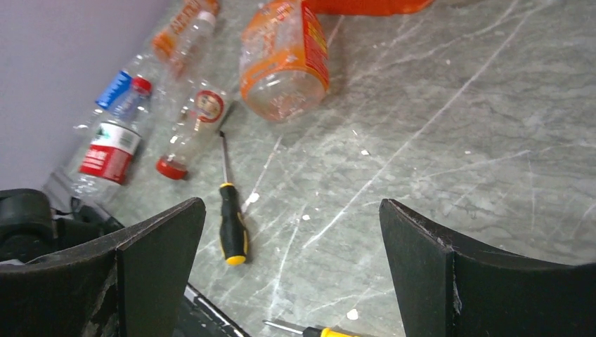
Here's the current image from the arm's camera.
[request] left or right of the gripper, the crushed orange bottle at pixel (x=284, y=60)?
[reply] Left.
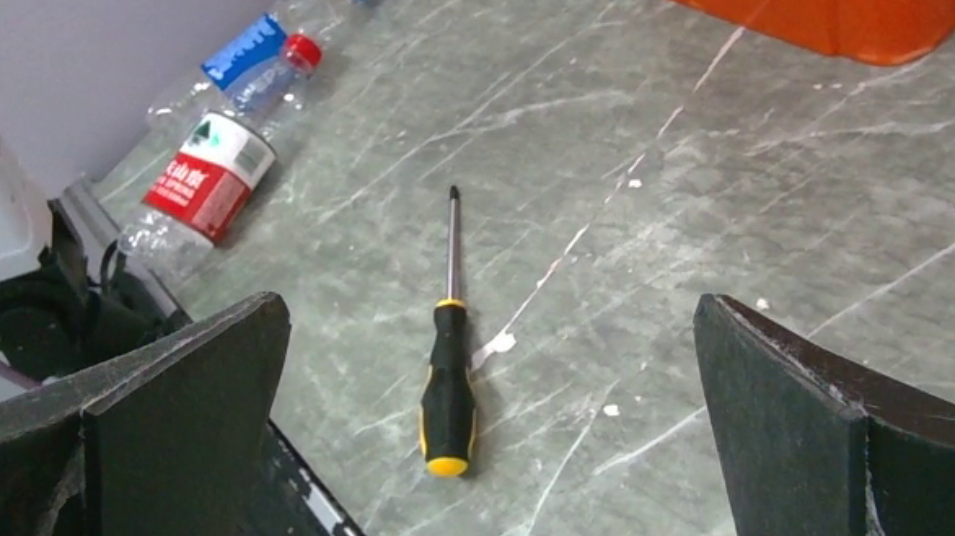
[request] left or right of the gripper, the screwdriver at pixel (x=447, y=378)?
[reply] Left.
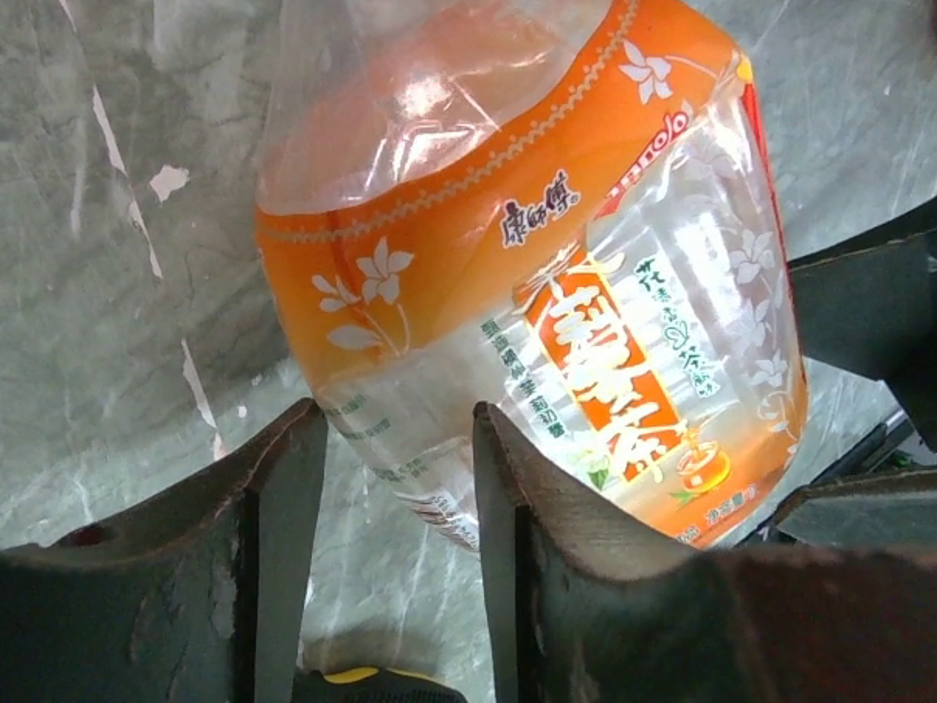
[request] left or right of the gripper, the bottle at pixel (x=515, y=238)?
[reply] Right.
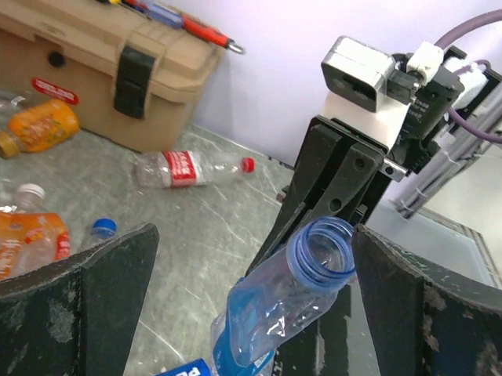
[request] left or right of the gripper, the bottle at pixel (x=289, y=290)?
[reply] Right.
